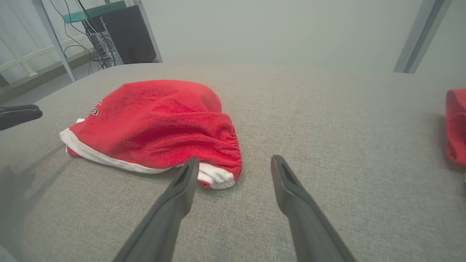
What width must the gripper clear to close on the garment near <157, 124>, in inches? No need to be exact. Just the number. 4
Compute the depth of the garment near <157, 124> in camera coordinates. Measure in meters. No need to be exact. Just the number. 0.16
